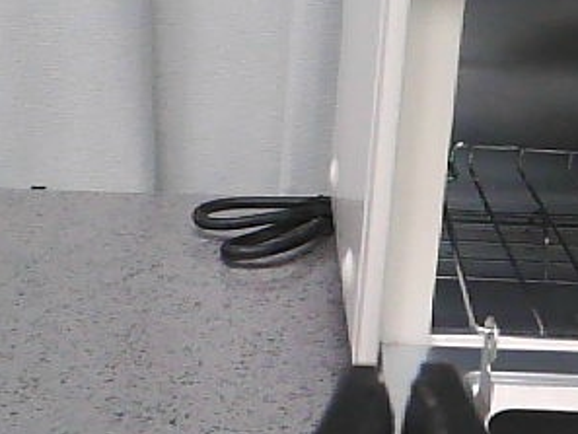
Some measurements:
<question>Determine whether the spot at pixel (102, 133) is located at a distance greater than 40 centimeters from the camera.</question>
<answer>yes</answer>
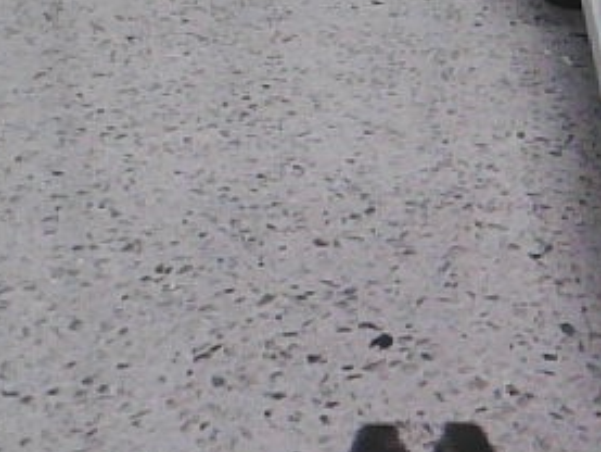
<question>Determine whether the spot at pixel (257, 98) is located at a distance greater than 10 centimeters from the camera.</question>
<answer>yes</answer>
